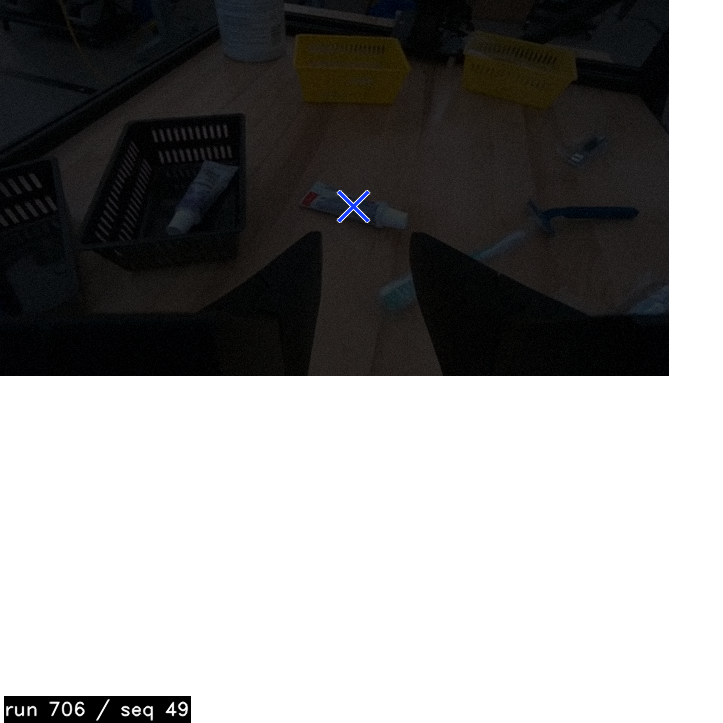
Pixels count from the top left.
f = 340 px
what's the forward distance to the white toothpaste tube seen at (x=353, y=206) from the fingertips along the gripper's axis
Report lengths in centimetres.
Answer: approx. 19.2 cm
